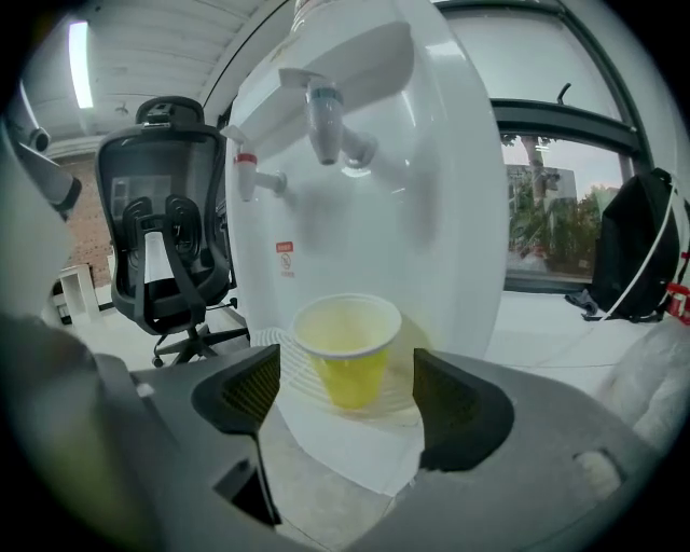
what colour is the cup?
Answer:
yellow with a white rim
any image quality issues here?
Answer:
It's a fisheye view with dark corners and strong distortion, and the edges are a bit blurry.
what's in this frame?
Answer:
A gripper's open jaws are around a cup on the tray of a white water dispenser, with an office chair to the left and a window to the right.
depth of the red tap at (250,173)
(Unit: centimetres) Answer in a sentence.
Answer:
It's 13.3 cm away.
